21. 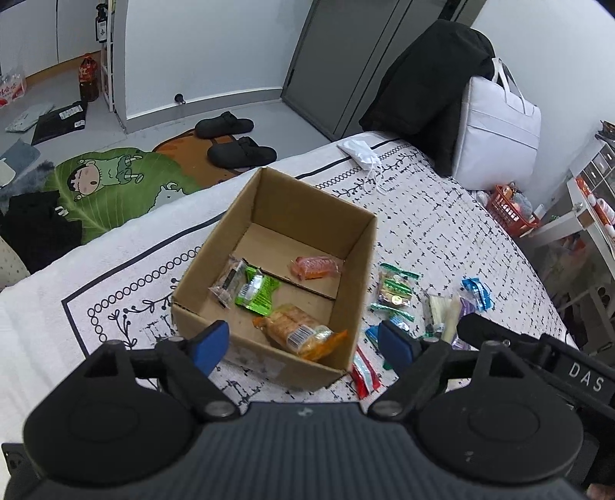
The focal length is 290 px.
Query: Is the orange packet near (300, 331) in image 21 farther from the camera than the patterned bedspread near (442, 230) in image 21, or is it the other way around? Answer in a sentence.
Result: Of the two, the orange packet near (300, 331) in image 21 and the patterned bedspread near (442, 230) in image 21, the farther is the patterned bedspread.
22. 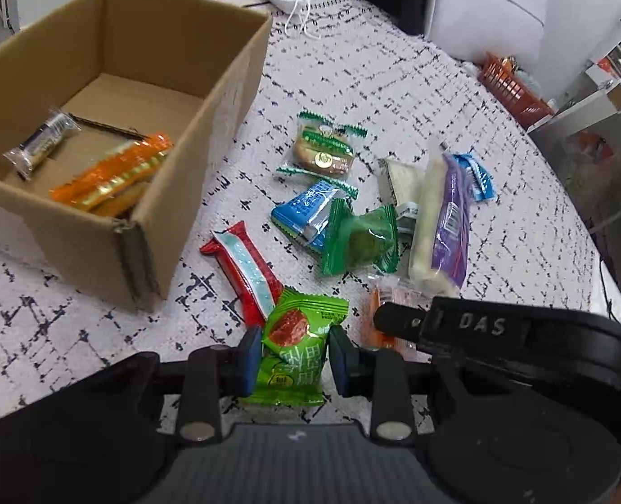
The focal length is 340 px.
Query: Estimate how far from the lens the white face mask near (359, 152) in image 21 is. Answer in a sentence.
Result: The white face mask near (359, 152) in image 21 has a depth from the camera of 49.7 cm.
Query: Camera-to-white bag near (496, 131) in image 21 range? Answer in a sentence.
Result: The white bag near (496, 131) in image 21 lies at roughly 52.6 cm from the camera.
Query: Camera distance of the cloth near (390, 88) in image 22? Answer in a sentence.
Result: Seen from the camera, the cloth near (390, 88) in image 22 lies at a depth of 35.9 cm.
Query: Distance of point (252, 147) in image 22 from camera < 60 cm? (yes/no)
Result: yes
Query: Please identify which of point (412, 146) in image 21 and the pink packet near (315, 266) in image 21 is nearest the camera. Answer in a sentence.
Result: From the camera's viewpoint, the closer of point (412, 146) in image 21 and the pink packet near (315, 266) in image 21 is the pink packet near (315, 266) in image 21.
